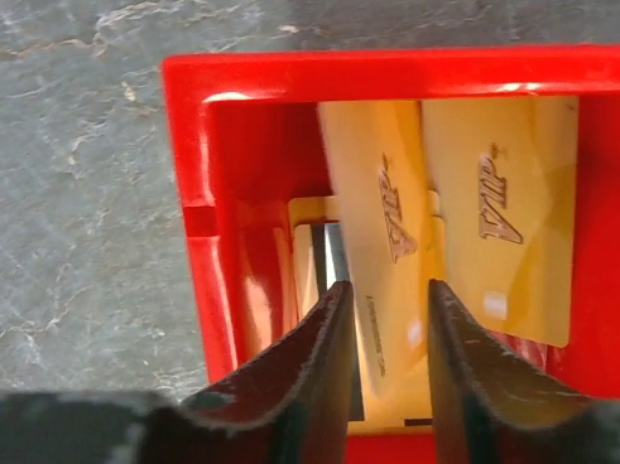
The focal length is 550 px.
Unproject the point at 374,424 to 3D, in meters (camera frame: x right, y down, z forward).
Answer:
(0.027, 0.078, 0.222)

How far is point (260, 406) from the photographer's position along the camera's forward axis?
0.072 metres

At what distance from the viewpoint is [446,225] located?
187 mm

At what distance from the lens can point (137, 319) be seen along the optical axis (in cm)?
22.4

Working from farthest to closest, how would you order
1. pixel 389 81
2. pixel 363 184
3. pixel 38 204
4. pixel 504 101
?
pixel 38 204 > pixel 363 184 > pixel 504 101 > pixel 389 81

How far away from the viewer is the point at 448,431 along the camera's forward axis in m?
0.086

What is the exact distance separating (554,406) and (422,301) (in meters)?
0.133

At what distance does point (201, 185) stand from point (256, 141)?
1.26 inches

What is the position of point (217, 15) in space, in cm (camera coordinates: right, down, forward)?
(-2.9, -7.1, 18.4)

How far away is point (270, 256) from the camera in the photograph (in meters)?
0.164

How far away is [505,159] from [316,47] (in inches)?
2.88

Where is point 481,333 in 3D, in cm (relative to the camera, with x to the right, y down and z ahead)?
(3.3, 1.9, 10.0)

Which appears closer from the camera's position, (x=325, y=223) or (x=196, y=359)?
(x=325, y=223)

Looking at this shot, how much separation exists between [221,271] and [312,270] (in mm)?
76

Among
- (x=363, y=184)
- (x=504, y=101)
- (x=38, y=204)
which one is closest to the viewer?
(x=504, y=101)

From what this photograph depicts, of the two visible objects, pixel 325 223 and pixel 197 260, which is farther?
pixel 325 223

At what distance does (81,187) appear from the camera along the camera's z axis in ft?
0.686

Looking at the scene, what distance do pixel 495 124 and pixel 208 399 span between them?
12.4 centimetres

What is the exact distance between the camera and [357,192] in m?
0.181

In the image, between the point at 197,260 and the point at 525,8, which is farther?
the point at 525,8

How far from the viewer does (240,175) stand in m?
0.135

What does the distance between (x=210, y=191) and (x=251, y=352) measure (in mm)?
45

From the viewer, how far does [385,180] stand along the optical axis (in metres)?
0.180
